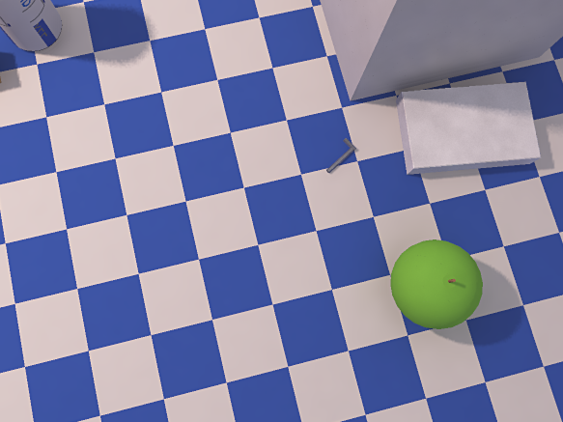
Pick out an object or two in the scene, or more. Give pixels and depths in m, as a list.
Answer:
- box (466, 127): 0.533 m

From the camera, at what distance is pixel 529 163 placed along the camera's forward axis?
1.810 feet

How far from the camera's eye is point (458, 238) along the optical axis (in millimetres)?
536

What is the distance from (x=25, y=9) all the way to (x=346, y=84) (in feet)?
0.979

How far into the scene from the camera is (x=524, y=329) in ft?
1.717

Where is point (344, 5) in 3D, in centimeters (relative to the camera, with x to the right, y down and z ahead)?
(5.5, -18.2, 49.8)

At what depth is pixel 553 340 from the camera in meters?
0.523

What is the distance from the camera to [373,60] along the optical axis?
471 millimetres

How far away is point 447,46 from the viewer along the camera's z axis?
0.485 m

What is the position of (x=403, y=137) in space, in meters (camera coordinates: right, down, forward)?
(0.117, -0.070, 0.545)

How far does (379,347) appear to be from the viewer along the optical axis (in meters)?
0.513

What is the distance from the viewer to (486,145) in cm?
53.0
